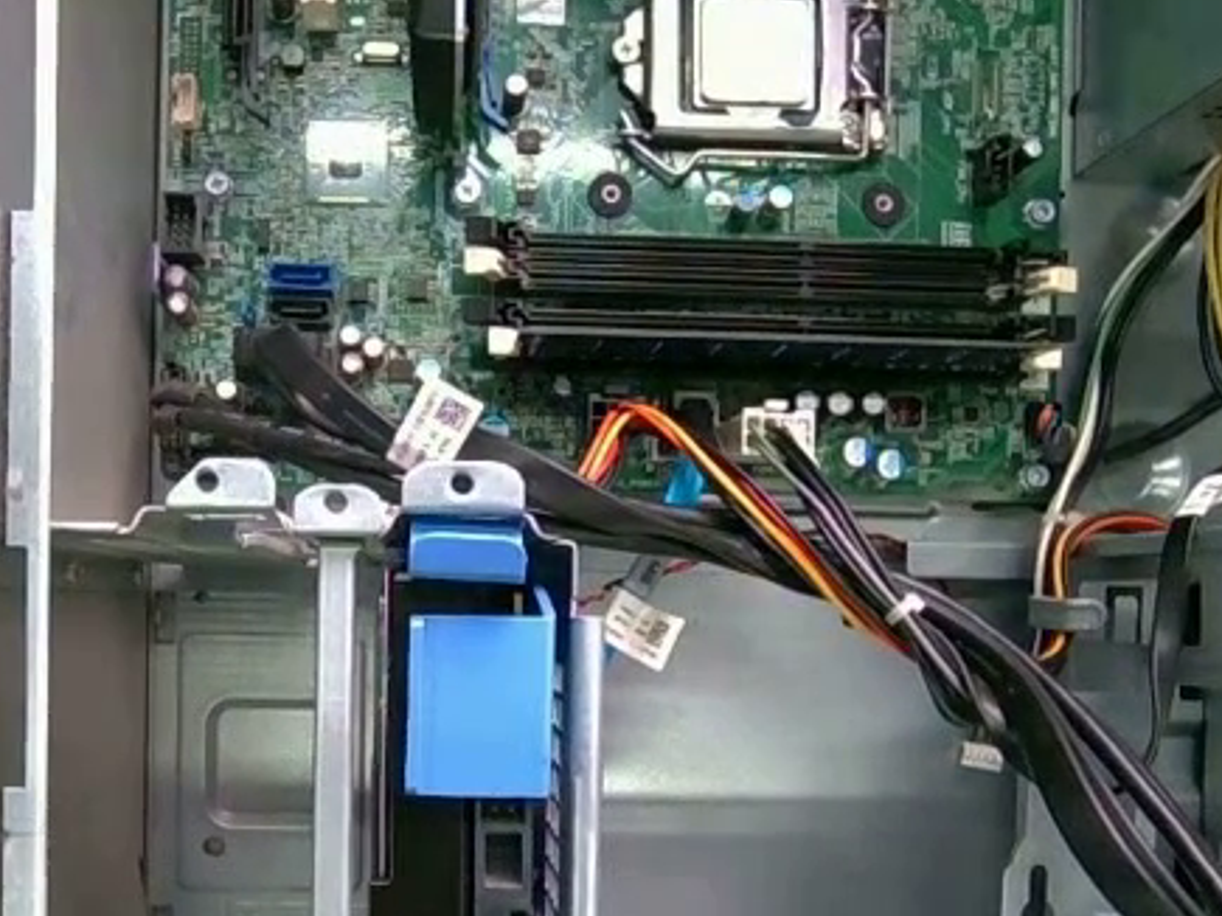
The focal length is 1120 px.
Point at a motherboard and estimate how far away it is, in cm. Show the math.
Pixel: (720, 178)
Edges: (161, 217), (1057, 217)
Span in pixels = 1057 - 161 = 896 px
Real span ≈ 24.2 cm
Distance = focal length × real span / span in pixels = 1120 × 24.2 / 896 = 30.2 cm
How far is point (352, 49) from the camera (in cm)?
29.7
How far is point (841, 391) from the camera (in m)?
0.299
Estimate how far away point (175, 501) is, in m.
0.157
